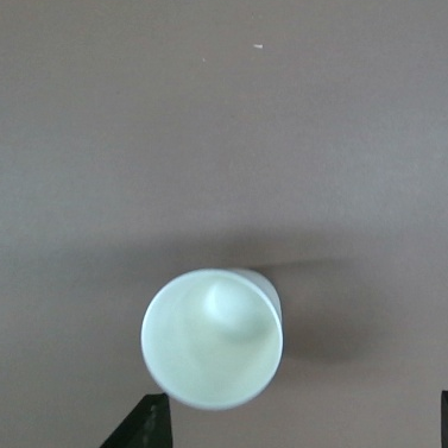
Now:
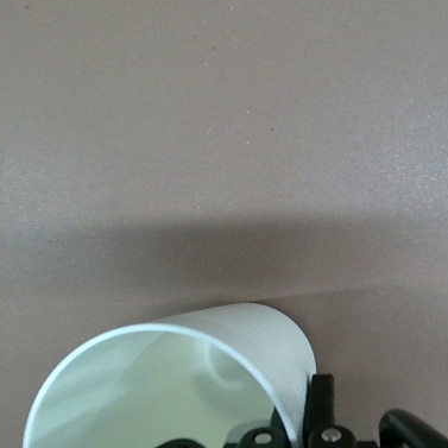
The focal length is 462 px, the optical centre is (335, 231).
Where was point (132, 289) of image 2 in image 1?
[184, 262]
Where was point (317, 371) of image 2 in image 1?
[298, 310]
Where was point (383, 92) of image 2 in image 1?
[334, 142]
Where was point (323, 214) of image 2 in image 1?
[300, 215]
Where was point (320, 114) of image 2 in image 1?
[297, 156]
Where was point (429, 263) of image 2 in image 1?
[364, 243]
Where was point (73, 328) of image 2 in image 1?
[147, 287]
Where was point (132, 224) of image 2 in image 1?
[184, 222]
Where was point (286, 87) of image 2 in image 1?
[277, 139]
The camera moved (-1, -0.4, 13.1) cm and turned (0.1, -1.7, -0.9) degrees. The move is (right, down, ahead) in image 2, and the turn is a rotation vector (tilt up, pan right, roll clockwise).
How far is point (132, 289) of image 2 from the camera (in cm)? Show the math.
Same point in image 1: (184, 262)
Lens distortion: small
Corrected for the turn = (184, 262) rotated by (-0.1, 1.7, 0.9) degrees = (199, 260)
Disparity in x = 199 - 132 = 67 px
Pixels from centre = 199 - 335 = -136 px
Depth = (focal length * move right - pixels from centre * move ahead) / disparity = (462 * (-1) - (-136) * 13.1) / 67 = (-462 - (-1781.6)) / 67 = 1319.6 / 67 = 19.7 cm
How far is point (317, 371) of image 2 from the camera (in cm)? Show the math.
Same point in image 1: (298, 310)
Lens distortion: small
Corrected for the turn = (298, 310) rotated by (-0.1, 1.7, 0.9) degrees = (311, 310)
Disparity in y = 310 - 371 = -61 px
Pixels from centre = 310 - 231 = 79 px
Depth = (focal length * move down - pixels from centre * move ahead) / disparity = (462 * (-0.4) - 79 * 13.1) / (-61) = (-184.8 - 1034.9) / (-61) = -1219.7 / (-61) = 20.0 cm
